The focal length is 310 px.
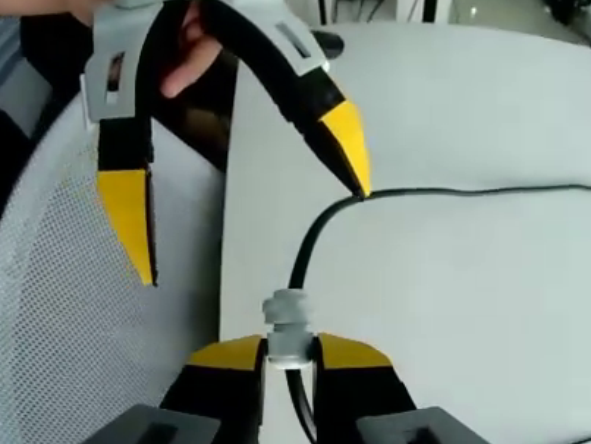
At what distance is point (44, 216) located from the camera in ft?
0.613

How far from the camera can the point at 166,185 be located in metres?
0.300

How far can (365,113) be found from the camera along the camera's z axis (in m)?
0.359

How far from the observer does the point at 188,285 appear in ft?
0.960

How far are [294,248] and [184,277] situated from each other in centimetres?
11.4

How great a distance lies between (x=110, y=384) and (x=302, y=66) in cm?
27.9

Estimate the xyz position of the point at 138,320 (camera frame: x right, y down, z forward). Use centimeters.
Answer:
(-13.9, 9.3, 24.5)

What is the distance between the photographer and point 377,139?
0.339 meters

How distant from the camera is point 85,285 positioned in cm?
21.2

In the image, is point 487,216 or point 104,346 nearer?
point 104,346

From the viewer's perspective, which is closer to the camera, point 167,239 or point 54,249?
point 54,249

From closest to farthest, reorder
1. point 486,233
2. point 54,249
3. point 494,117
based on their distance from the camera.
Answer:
point 54,249 → point 486,233 → point 494,117

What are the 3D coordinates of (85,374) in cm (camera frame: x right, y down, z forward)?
(-16.7, 13.2, 18.9)

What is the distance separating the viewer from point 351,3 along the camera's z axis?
79.23 inches

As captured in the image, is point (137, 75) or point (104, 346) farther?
point (104, 346)

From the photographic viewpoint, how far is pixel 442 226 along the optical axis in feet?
0.934

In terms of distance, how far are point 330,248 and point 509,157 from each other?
253 mm

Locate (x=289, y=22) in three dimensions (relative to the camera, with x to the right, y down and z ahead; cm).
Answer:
(-0.2, -10.0, 13.4)

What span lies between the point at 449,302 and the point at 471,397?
0.094 meters

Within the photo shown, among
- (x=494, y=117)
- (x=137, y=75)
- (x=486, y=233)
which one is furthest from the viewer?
(x=494, y=117)

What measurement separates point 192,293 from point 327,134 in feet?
0.732

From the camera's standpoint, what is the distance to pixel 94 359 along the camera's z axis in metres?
0.201

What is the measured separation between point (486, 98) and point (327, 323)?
0.370m
